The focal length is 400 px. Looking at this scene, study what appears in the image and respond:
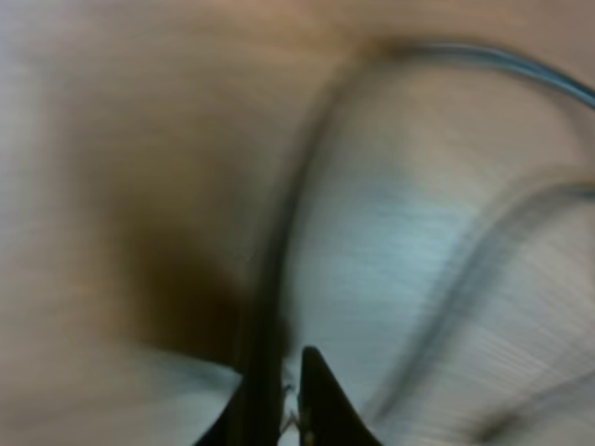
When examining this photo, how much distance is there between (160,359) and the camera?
8.9 centimetres

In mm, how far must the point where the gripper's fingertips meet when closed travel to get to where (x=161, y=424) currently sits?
34

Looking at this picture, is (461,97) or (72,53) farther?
(461,97)

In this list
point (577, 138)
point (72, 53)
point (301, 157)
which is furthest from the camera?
point (577, 138)

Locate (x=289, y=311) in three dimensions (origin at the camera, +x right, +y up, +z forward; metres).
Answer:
(-0.002, -0.021, 0.096)

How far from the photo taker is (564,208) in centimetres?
11.9

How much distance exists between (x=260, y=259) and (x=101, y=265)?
32 mm

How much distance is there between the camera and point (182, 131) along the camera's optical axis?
0.234 ft

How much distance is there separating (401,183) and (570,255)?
0.077 m

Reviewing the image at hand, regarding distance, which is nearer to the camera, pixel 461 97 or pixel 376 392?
pixel 461 97

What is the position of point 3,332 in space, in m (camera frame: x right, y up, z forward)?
(-0.055, -0.021, 0.074)

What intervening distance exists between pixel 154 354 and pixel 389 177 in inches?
2.58

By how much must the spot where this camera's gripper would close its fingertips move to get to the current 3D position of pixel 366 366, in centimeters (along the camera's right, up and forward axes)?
(2.2, -0.7, 1.9)

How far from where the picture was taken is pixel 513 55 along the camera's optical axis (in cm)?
9.1

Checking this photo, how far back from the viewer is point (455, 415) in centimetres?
14.4

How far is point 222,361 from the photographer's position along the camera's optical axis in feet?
0.312

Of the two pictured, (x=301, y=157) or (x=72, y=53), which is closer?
(x=72, y=53)

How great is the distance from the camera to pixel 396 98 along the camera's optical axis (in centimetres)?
8.4

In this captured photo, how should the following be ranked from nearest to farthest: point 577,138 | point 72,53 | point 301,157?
point 72,53
point 301,157
point 577,138

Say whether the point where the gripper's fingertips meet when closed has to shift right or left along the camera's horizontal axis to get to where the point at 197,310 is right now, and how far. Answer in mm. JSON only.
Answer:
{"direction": "left", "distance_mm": 20}

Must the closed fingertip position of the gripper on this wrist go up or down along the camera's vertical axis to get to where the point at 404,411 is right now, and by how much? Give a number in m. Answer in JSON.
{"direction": "down", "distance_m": 0.028}

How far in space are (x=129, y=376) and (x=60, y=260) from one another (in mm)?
31

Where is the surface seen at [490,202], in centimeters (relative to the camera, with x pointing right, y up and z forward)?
(5.1, 0.5, 10.7)

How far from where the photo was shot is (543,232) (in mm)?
120

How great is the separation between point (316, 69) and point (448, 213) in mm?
51

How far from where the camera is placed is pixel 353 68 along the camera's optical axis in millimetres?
78

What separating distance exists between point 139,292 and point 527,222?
0.105 m
